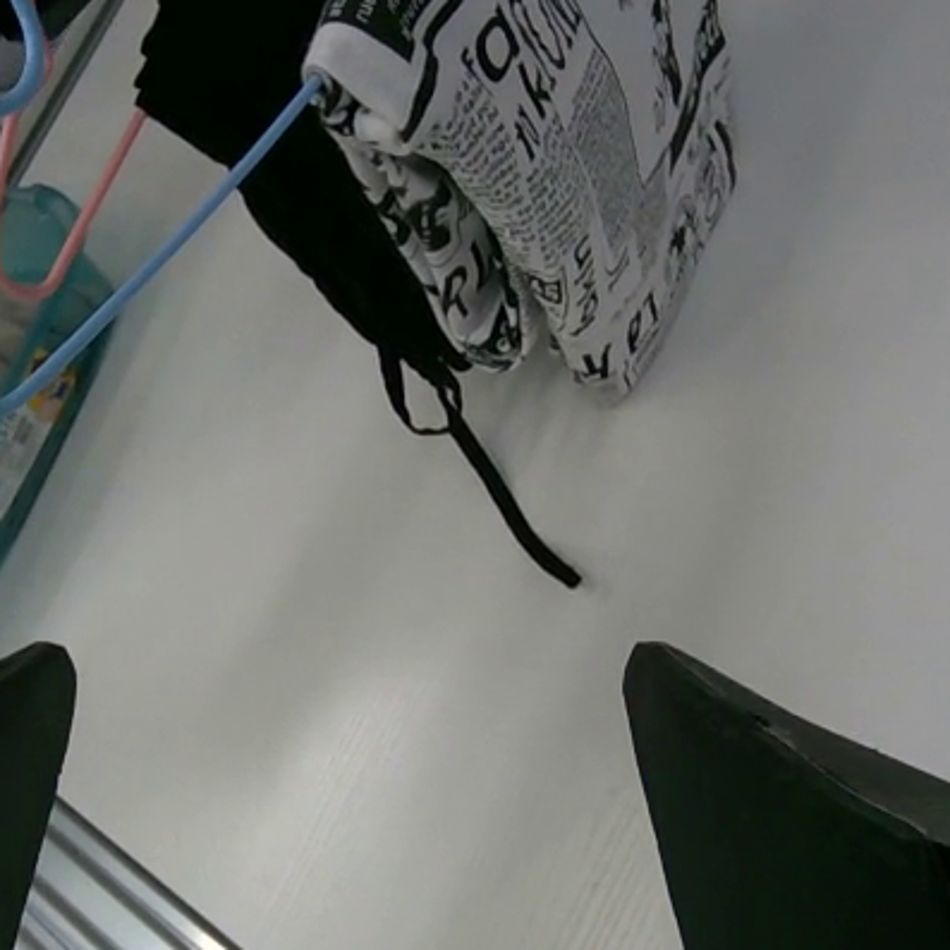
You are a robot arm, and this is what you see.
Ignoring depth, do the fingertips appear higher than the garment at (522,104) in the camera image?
No.

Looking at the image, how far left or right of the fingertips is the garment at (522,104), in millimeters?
About 57 millimeters right.

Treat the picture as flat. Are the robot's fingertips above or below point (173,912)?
In the picture, the robot's fingertips are above point (173,912).

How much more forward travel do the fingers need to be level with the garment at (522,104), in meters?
It's 0.240 meters.

